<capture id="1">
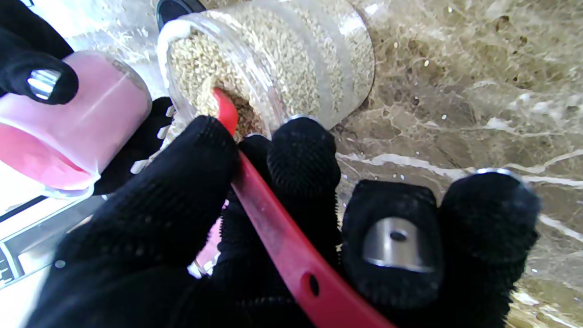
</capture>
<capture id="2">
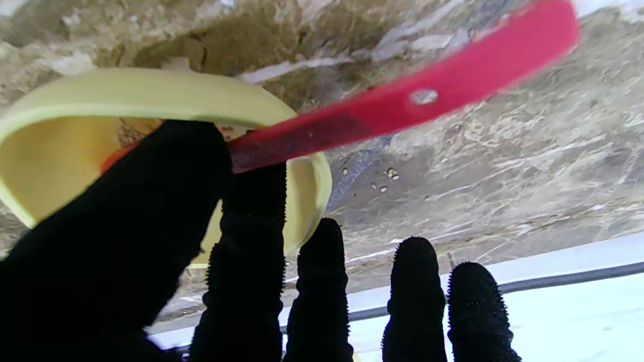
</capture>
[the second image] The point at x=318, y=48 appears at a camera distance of 12.4 centimeters.
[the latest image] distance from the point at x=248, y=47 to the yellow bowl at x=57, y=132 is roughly 6.6 centimeters
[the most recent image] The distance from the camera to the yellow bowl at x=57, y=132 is 11.2 centimeters.
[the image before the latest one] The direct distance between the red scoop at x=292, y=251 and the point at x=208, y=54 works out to 9.8 centimeters.
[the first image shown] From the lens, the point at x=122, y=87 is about 17.3 centimeters away.
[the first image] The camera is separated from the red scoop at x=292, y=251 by 7.0 centimeters.
